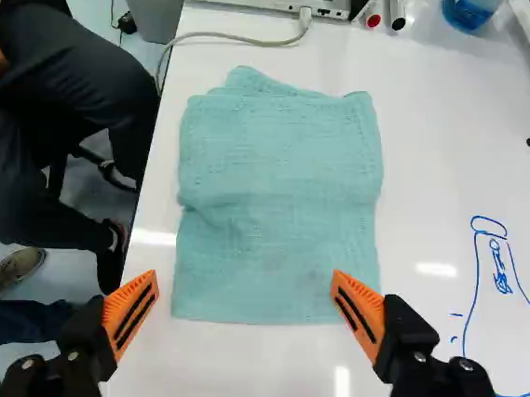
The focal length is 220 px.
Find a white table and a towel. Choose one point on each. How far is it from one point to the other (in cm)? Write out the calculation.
White table: pixel (455, 172), depth ≈ 23.9 cm
Towel: pixel (278, 180), depth ≈ 19.4 cm
Offset across the image ≈ 20.2 cm
Depth offset = 23.9 - 19.4 = 4.5 cm
Total distance = √(offset across the image² + depth offset²) = √(20.2² + 4.5²) = 20.7 cm
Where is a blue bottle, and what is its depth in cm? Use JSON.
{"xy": [469, 8], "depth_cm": 28.7}
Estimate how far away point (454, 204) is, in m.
0.228
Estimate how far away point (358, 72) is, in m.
0.269
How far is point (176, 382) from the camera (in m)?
0.167
